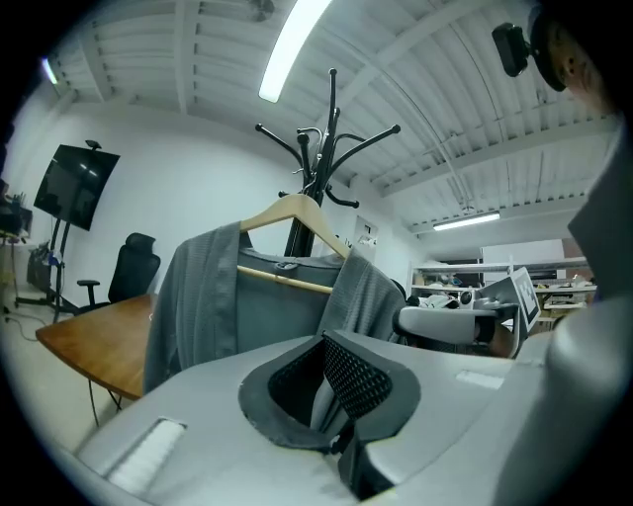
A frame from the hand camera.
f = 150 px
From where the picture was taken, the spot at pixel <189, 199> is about 113cm away.
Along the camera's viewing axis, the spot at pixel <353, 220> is 193cm out.
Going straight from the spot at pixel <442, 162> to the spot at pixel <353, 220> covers 145cm.
